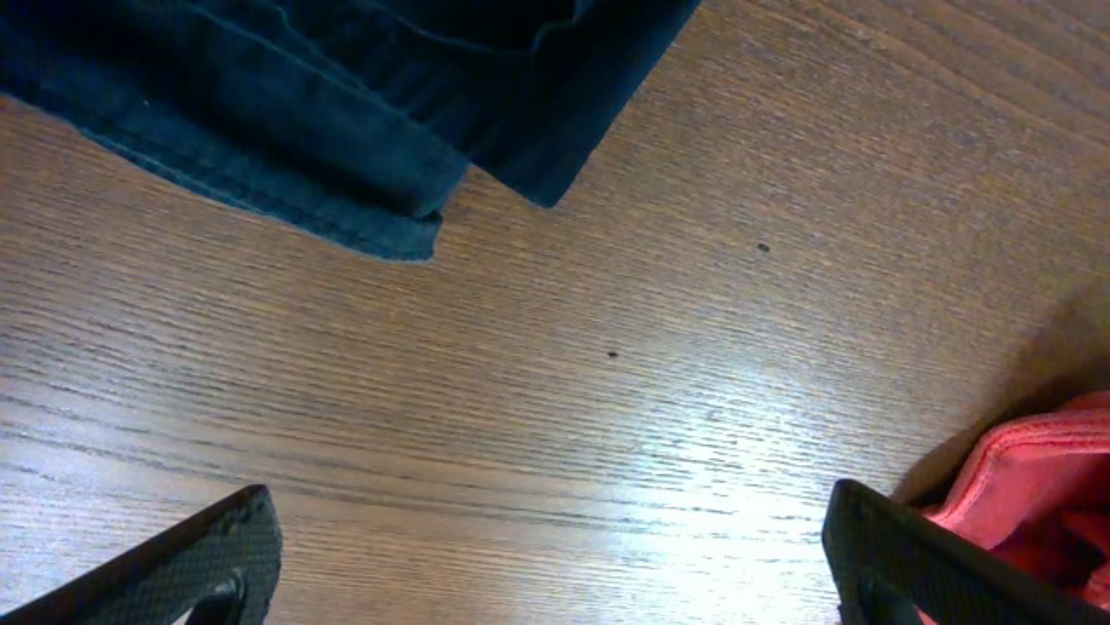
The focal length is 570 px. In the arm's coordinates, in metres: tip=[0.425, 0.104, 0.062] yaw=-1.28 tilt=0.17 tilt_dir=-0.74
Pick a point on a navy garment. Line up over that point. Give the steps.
Navy garment: at (318, 110)
Where the gripper would land: (518, 343)
Gap right in the picture: about -0.037 m
Gap up in the picture: about 0.063 m
Picture right, in the arm's axes = (cos(yaw), sin(yaw)) = (cos(-1.28), sin(-1.28)) = (0.287, -0.958)
Picture up, in the arm's axes = (-sin(yaw), cos(yaw)) = (0.958, 0.287)
Move = gap right * picture right + gap up * picture up = -0.037 * (0.287, -0.958) + 0.063 * (0.958, 0.287) = (0.050, 0.054) m
Goal = tip + move = (0.425, 0.104) + (0.050, 0.054) = (0.475, 0.158) m
Distance to move = sqrt(0.050^2 + 0.054^2) = 0.074 m
Lined up before moving (within 0.02 m)? 0.074 >= 0.02, so no
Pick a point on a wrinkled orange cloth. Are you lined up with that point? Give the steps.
Wrinkled orange cloth: at (1027, 504)
Where the gripper would land: (518, 343)
Gap right in the picture: about 0.200 m
Gap up in the picture: about -0.082 m
Picture right, in the arm's axes = (cos(yaw), sin(yaw)) = (cos(-1.28), sin(-1.28)) = (0.287, -0.958)
Picture up, in the arm's axes = (-sin(yaw), cos(yaw)) = (0.958, 0.287)
Move = gap right * picture right + gap up * picture up = 0.200 * (0.287, -0.958) + (-0.082) * (0.958, 0.287) = (-0.021, -0.215) m
Goal = tip + move = (0.425, 0.104) + (-0.021, -0.215) = (0.404, -0.111) m
Distance to move = sqrt((-0.021)^2 + (-0.215)^2) = 0.216 m
Lined up (within 0.02 m)? 0.216 >= 0.02, so no
